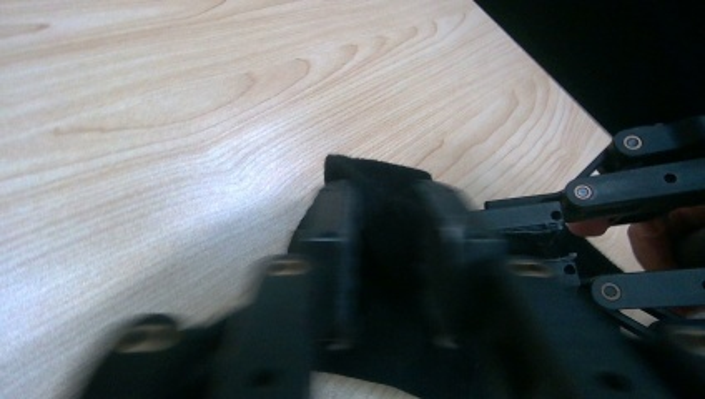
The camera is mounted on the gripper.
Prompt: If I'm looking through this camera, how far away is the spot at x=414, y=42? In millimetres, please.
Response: 304 millimetres

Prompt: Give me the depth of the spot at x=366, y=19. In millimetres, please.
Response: 289 millimetres

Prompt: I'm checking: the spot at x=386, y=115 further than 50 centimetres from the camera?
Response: nope

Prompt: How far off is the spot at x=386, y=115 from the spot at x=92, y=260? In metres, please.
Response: 0.178 metres

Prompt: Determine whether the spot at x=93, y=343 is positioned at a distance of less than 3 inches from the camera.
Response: nope

